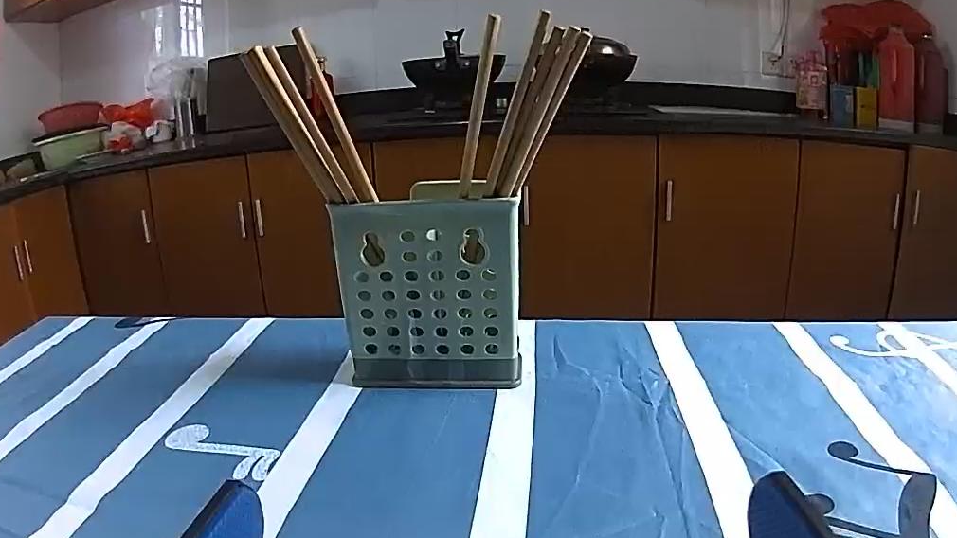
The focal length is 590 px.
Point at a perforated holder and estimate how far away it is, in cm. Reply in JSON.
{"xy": [425, 265], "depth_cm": 40.0}
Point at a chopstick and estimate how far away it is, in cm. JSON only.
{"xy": [368, 196], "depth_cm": 37.9}
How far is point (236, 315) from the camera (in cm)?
169.3
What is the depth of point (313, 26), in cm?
189.1
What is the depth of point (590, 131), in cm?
145.1
